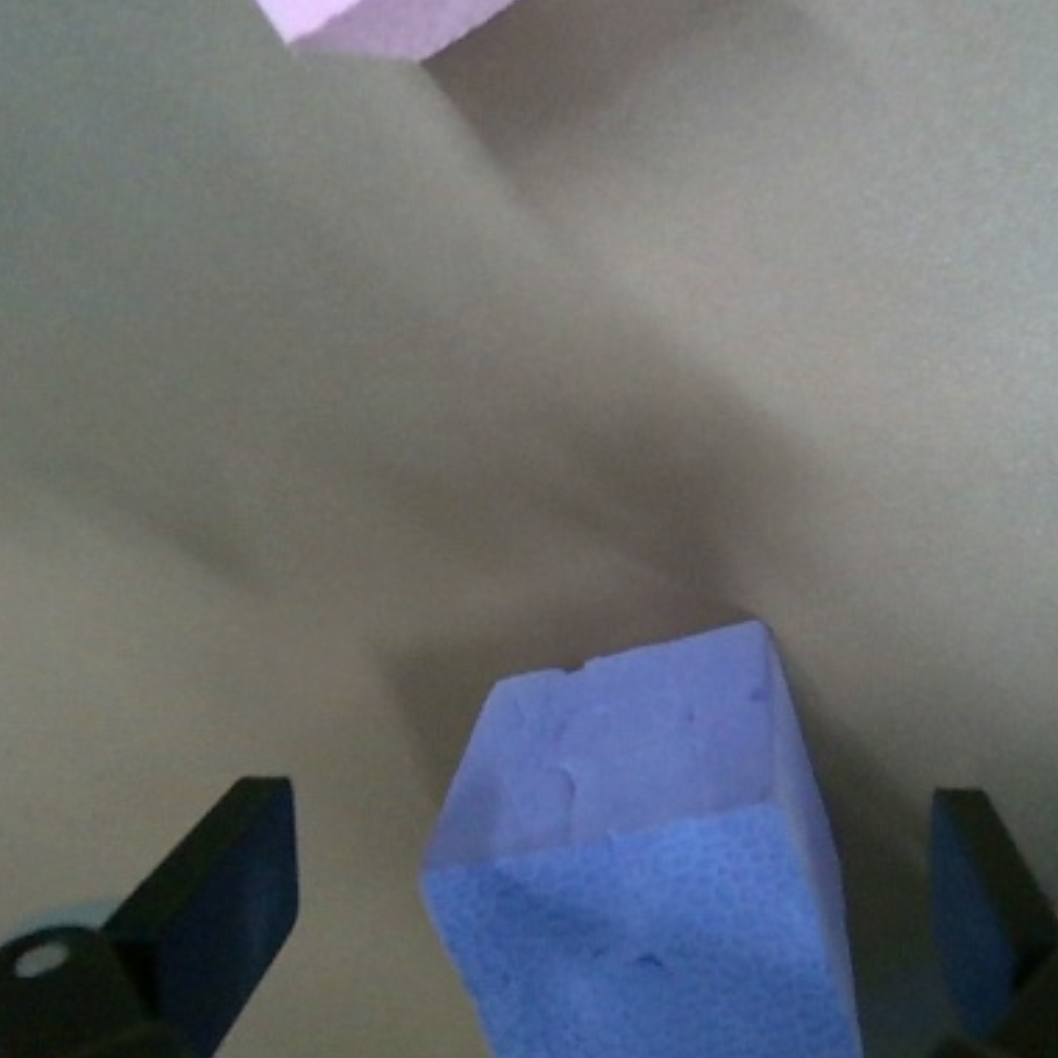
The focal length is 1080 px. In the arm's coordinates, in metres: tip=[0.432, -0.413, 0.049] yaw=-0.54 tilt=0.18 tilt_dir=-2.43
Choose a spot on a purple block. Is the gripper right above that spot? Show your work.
Purple block: pixel (633, 875)
Spot straight below the gripper: (614, 843)
Gap right in the image ≈ 0.003 m
Gap up in the image ≈ -0.004 m
Image right, in the arm's axes = (cos(yaw), sin(yaw)) = (cos(-0.54), sin(-0.54)) = (0.858, -0.514)
Image up, in the arm's axes = (-sin(yaw), cos(yaw)) = (0.514, 0.858)
Move = gap right * image right + gap up * image up = 0.003 * (0.858, -0.514) + (-0.004) * (0.514, 0.858) = (0.001, -0.005) m
Goal = tip + move = (0.432, -0.413) + (0.001, -0.005) = (0.433, -0.418) m
Length of the move = sqrt(0.001^2 + (-0.005)^2) = 0.005 m
Lined up (within 0.02 m)? 0.005 < 0.02, so yes
